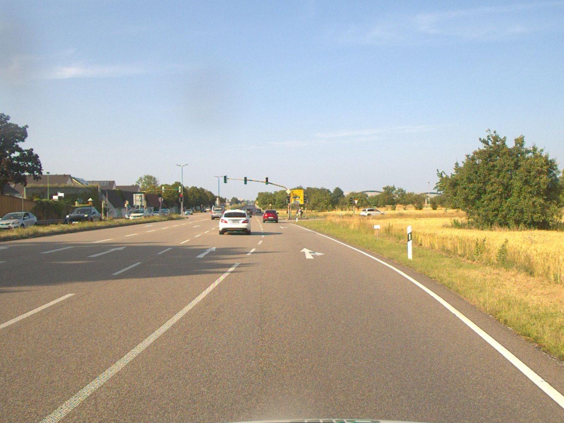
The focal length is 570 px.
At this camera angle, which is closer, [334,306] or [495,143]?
[334,306]

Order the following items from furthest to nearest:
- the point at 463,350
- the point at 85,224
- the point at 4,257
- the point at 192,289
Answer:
the point at 85,224
the point at 4,257
the point at 192,289
the point at 463,350

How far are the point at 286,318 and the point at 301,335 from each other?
1.14 meters

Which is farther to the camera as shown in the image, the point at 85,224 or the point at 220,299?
the point at 85,224

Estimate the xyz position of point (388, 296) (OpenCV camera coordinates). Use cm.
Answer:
(191, 146, 1019)

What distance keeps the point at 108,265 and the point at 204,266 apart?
8.52 feet

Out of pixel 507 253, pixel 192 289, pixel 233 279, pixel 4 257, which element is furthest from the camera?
pixel 4 257

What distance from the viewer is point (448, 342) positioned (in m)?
6.72

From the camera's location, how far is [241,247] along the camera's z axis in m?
23.0

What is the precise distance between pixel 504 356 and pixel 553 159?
3053cm

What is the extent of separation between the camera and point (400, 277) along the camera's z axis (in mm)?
13040

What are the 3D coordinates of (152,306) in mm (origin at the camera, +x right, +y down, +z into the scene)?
(-2036, 1431, 9049)

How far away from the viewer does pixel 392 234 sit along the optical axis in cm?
3007

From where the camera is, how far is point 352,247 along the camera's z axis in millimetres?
23415

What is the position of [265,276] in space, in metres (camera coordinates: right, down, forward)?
(-0.36, 1.42, 13.00)

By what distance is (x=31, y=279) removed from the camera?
12.1 m

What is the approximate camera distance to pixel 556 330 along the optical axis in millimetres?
7505

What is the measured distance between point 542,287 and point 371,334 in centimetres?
617

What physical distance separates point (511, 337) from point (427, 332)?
102cm

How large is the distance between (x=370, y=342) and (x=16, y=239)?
2369 cm

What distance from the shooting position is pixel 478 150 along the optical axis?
1318 inches

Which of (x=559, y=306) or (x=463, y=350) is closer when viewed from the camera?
(x=463, y=350)

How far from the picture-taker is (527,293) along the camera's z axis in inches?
409
